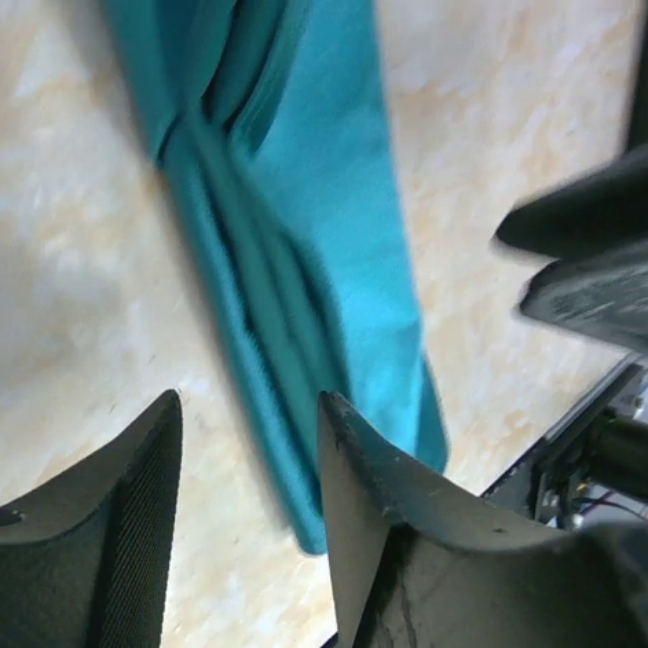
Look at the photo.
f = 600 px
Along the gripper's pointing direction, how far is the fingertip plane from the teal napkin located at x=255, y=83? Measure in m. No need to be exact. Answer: 0.07
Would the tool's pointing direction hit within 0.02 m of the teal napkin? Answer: No
